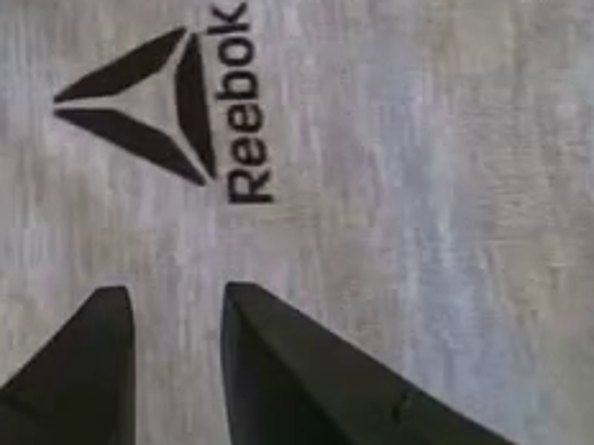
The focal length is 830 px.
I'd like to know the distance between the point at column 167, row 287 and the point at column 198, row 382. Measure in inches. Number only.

0.6

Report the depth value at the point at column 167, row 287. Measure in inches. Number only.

5.5

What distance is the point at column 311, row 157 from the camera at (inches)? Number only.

5.7

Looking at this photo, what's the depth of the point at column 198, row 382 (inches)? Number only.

5.5

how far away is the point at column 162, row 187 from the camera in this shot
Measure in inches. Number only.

5.6

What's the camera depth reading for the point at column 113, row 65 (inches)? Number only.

5.6

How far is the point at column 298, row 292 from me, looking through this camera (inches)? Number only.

5.6

